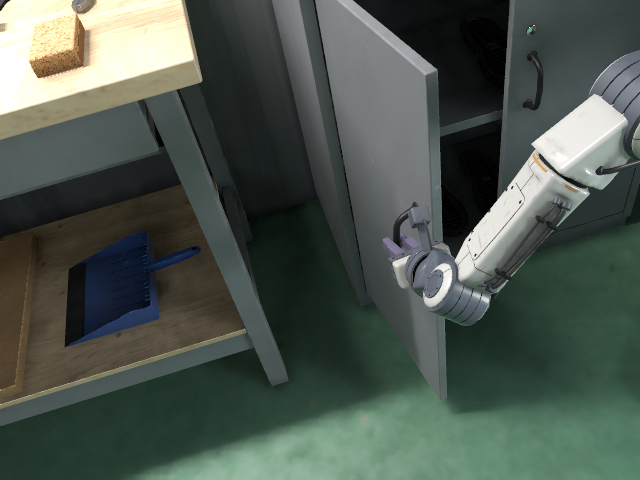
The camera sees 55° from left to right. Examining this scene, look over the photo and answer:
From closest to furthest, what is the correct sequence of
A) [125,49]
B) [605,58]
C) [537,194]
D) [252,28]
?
[537,194] < [125,49] < [605,58] < [252,28]

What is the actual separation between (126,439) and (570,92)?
1.259 metres

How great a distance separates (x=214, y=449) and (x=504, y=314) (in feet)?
2.505

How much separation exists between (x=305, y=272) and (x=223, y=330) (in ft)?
1.454

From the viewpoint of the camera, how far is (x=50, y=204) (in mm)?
1673

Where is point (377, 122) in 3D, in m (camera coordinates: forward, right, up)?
(0.950, 0.089, 0.183)

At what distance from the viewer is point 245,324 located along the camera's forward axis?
1.288 metres

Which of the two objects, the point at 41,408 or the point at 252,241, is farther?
the point at 252,241

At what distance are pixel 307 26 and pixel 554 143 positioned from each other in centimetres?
52.6

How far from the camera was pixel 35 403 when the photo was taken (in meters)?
1.312

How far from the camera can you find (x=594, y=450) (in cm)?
125.2

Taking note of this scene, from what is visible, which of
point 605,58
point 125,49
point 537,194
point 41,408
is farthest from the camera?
point 41,408

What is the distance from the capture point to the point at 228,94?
62.05 inches

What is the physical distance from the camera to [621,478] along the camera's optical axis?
120.7 cm

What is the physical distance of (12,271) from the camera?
4.913 ft

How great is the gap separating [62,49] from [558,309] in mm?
1223

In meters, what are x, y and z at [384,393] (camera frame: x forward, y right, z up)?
(1.416, 0.150, -0.356)

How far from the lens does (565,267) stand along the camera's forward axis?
5.154 ft

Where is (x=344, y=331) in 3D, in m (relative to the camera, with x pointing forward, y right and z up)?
(1.550, 0.062, -0.232)

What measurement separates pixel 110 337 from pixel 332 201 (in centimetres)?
58.5

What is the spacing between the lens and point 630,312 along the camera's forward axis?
4.765 ft

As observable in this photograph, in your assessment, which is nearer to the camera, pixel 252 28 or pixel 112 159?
pixel 112 159

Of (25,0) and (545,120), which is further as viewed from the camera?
(545,120)
